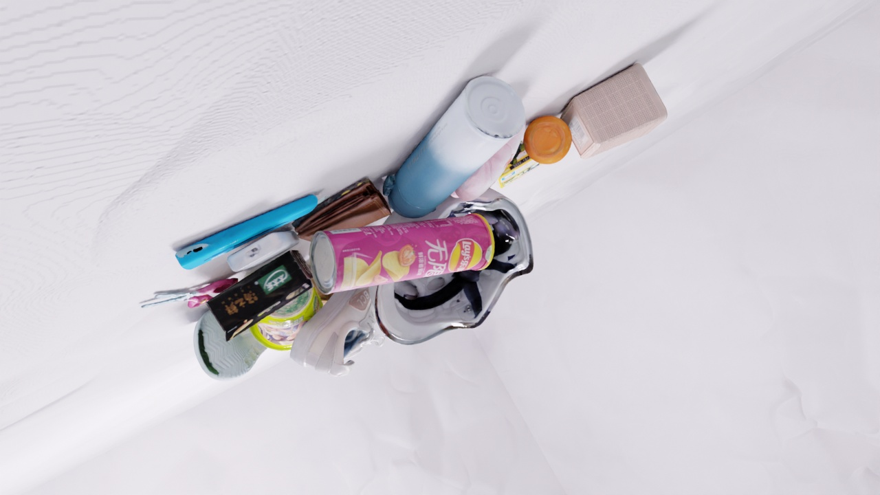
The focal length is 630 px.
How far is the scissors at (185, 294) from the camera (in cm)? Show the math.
Edge pixels: (140, 303), (231, 285)
True size across the view ≈ 10.7 cm
Apparent size = √((231 - 140)² + (303 - 285)²) = 93 px
Depth = focal length × true size / apparent size = 630 × 10.7 / 93 = 72.5 cm
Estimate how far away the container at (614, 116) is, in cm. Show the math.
Edge pixels: (572, 139), (658, 93)
True size across the view ≈ 14.0 cm
Apparent size = √((658 - 572)² + (139 - 93)²) = 98 px
Depth = focal length × true size / apparent size = 630 × 14.0 / 98 = 90.0 cm
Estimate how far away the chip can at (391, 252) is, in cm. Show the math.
Edge pixels: (310, 264), (494, 242)
True size across the view ≈ 21.4 cm
Apparent size = √((494 - 310)² + (264 - 242)²) = 185 px
Depth = focal length × true size / apparent size = 630 × 21.4 / 185 = 72.9 cm
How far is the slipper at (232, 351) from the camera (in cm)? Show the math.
Edge pixels: (195, 325), (252, 367)
True size across the view ≈ 10.6 cm
Apparent size = √((252 - 195)² + (367 - 325)²) = 71 px
Depth = focal length × true size / apparent size = 630 × 10.6 / 71 = 94.1 cm
